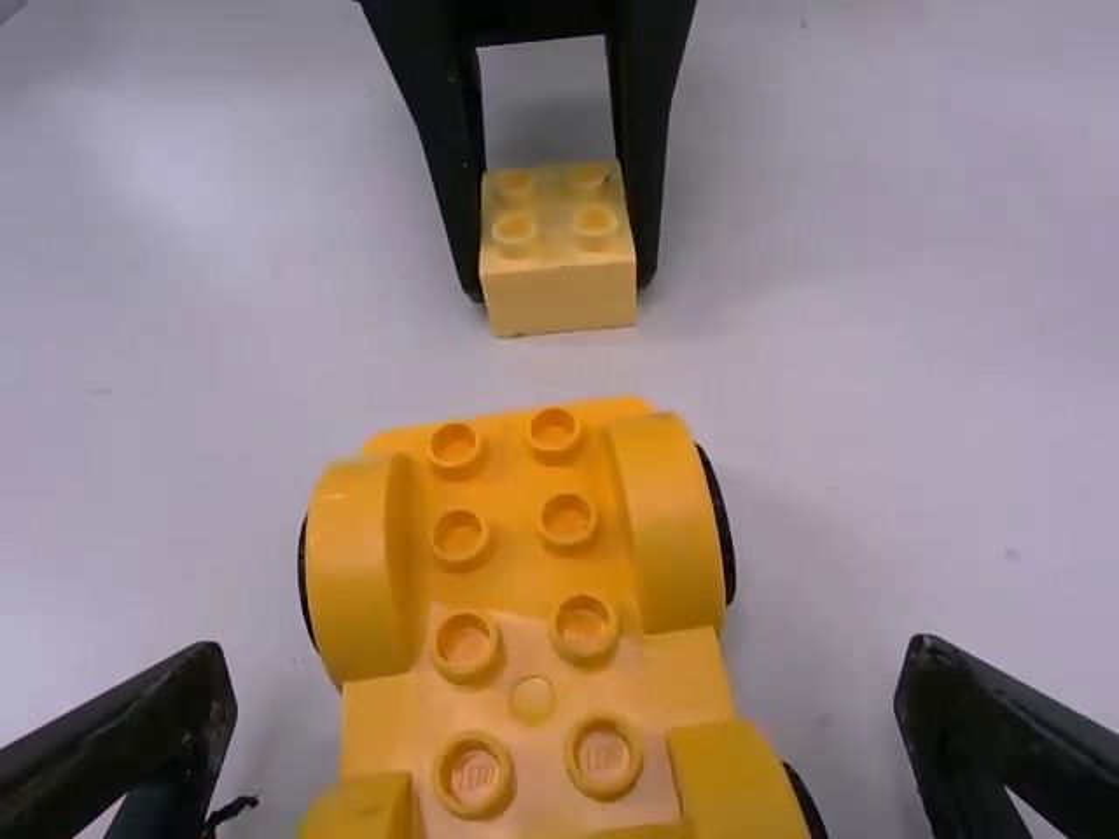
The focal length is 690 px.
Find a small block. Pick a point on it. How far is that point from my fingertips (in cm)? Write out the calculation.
Where the fingertips would meet: at (566, 678), depth ≈ 9.5 cm
Small block: at (560, 303), depth ≈ 14.8 cm
Forward = object depth − fingertip depth = 14.8 − 9.5 = 5.3 cm
Right of the fingertips ≈ -0.1 cm
Down from the fingertips ≈ -6.2 cm
Straight-line distance = √(forward² + right² + down²) = √(5.3² + (-0.1)² + (-6.2)²) = 8.2 cm
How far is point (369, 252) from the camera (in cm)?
17.6
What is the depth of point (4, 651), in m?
0.120
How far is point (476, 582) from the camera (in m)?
0.098
